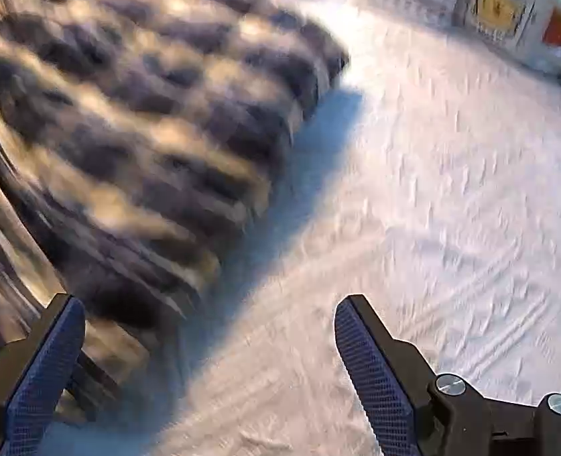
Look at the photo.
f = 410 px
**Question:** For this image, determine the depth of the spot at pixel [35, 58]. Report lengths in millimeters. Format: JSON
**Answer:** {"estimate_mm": 176}

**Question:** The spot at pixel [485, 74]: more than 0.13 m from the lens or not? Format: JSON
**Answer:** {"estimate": true}

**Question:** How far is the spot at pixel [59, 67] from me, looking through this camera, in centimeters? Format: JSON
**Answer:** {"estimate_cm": 17.5}

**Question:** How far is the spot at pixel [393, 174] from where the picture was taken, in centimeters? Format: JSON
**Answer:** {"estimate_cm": 21.4}

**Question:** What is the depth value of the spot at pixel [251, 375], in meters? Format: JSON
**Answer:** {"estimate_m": 0.147}

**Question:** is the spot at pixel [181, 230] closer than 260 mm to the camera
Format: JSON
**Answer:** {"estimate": true}

